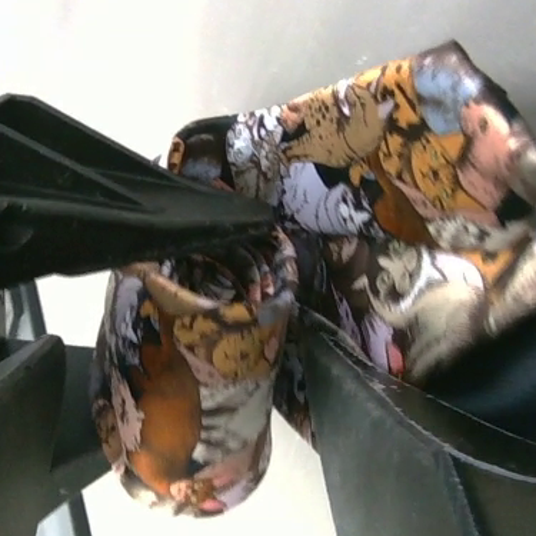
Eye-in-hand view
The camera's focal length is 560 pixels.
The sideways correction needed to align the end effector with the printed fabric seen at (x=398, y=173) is 1.7 in to the right.
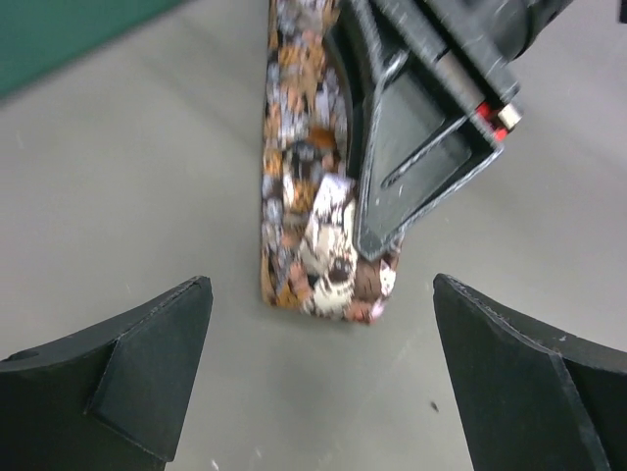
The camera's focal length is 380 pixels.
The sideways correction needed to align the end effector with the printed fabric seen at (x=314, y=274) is 0.1 in to the left.
